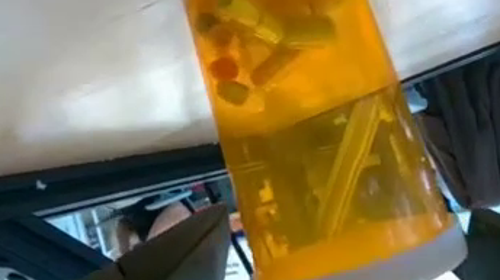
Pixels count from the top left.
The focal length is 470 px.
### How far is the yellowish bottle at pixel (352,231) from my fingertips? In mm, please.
27mm.

